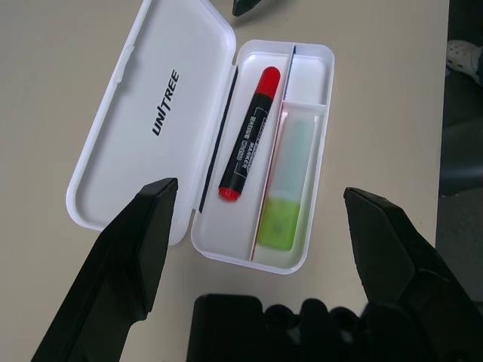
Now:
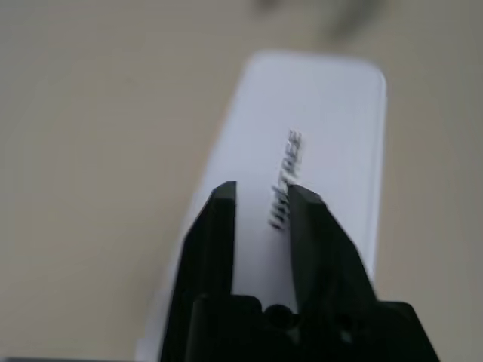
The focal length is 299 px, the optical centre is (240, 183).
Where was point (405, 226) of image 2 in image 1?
[346, 160]
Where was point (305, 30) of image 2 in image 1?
[285, 18]
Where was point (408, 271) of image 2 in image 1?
[345, 187]
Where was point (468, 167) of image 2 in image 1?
[389, 121]
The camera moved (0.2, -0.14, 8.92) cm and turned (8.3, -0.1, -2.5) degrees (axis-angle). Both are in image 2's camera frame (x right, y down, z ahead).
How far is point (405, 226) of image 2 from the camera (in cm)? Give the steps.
Match in image 1: (346, 160)
Lens distortion: small
With the camera's turn undone = (346, 160) rotated by (-8.3, 0.1, 2.5) degrees = (347, 208)
Shift in x = 347 - 405 = -58 px
Pixels from centre = 347 - 240 = 107 px
Depth = (focal length * move right - pixels from centre * move ahead) / shift = (299 * 0.2 - 107 * 8.92) / (-58) = (59.8 - 954.44) / (-58) = -894.64 / (-58) = 15.4 cm
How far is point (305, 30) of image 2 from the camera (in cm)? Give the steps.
Match in image 1: (285, 18)
Lens distortion: small
With the camera's turn undone = (285, 18) rotated by (-8.3, 0.1, 2.5) degrees = (288, 73)
Shift in y = 73 - 30 = 43 px
Pixels from centre = 73 - 183 = -110 px
Depth = (focal length * move down - pixels from centre * move ahead) / shift = (299 * (-0.14) - (-110) * 8.92) / 43 = (-41.86 - (-981.2)) / 43 = 939.34 / 43 = 21.8 cm
